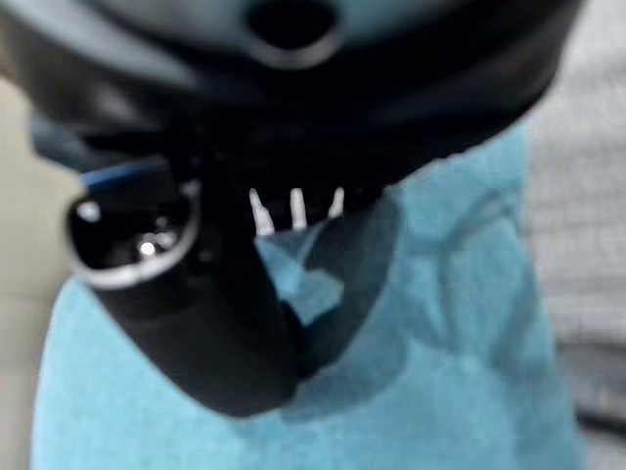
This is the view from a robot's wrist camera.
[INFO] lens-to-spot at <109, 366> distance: 18 cm
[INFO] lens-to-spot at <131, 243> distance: 6 cm
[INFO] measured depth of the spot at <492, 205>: 13 cm
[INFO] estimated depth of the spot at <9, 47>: 4 cm
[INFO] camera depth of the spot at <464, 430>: 10 cm
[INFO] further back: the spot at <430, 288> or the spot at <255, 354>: the spot at <430, 288>
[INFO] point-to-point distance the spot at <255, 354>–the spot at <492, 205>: 12 cm
